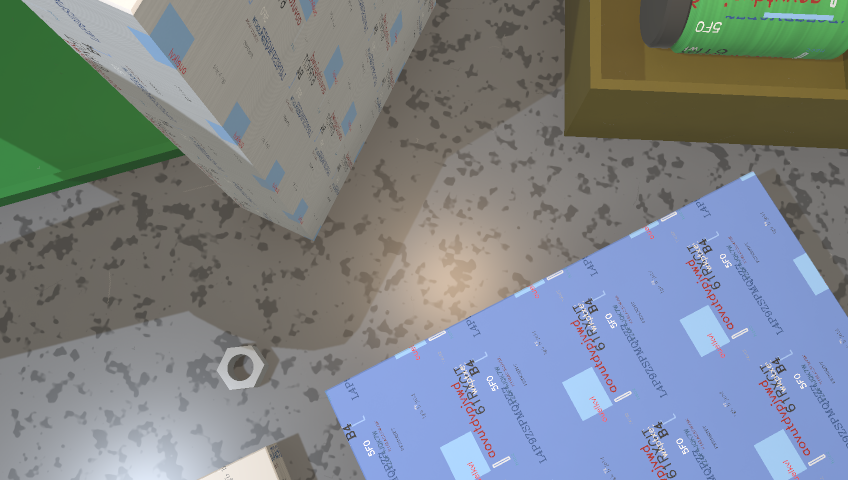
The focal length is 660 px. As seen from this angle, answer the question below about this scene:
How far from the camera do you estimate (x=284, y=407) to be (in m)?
0.416

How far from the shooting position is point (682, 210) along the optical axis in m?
0.386

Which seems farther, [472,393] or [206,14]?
[472,393]

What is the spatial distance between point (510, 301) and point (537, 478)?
96 mm

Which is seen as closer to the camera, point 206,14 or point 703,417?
point 206,14

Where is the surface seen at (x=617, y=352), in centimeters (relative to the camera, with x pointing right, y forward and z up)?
(10.8, 36.9, -6.3)

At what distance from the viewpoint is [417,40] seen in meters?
0.470

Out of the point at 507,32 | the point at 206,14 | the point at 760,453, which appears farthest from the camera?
the point at 507,32

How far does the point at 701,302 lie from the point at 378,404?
0.627ft

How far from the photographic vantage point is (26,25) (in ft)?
1.546

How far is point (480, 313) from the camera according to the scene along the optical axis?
14.73 inches

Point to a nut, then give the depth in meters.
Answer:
[230, 361], 0.412 meters

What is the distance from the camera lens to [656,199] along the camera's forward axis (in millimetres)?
444

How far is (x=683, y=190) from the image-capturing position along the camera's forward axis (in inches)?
17.51

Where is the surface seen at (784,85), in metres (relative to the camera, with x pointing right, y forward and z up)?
(0.250, 0.457, 0.107)

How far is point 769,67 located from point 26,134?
51.7cm

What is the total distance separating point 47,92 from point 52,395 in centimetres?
20.8

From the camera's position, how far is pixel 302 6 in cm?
26.4
